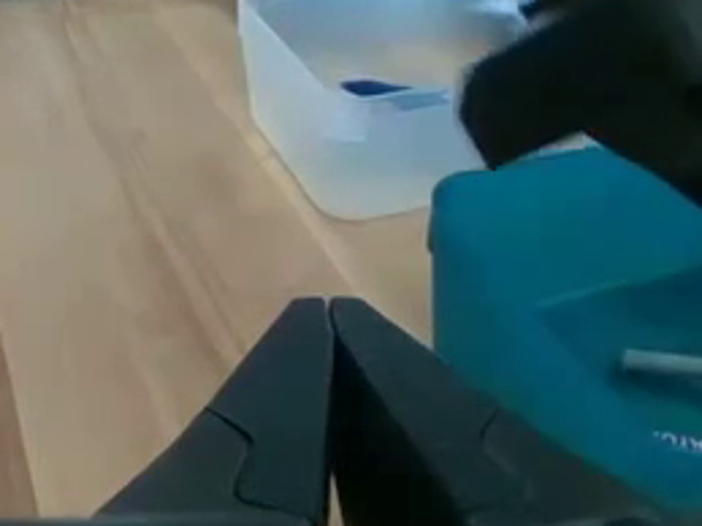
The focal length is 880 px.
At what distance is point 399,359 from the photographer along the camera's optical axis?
0.089m

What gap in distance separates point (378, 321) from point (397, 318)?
249 mm

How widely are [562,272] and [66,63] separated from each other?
300mm

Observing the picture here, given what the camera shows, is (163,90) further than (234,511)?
Yes

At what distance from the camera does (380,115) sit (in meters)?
0.358

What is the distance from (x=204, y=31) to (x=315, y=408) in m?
0.492

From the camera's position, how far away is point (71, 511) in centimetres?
26.5

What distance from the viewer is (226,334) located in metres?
0.331

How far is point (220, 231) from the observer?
379 millimetres

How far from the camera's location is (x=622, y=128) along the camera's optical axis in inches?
10.70

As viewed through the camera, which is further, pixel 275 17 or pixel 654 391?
pixel 275 17

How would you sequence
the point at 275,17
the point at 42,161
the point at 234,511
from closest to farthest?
the point at 234,511 → the point at 42,161 → the point at 275,17

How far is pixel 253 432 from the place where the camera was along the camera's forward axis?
71 mm

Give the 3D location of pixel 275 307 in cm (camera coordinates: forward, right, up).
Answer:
(34.6, -3.1, -1.7)

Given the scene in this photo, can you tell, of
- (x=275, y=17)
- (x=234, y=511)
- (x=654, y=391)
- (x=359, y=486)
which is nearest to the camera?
(x=234, y=511)

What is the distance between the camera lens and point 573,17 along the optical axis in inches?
9.94

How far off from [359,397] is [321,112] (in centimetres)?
28.3

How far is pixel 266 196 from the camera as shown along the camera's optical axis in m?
0.402

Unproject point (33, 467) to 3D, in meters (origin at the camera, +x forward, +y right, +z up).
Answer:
(0.275, -0.101, -0.065)

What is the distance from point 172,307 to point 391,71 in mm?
222

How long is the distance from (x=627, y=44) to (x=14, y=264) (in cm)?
24.3

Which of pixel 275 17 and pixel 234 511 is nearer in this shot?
pixel 234 511

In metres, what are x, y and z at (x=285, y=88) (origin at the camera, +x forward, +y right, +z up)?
(0.393, -0.030, 0.079)
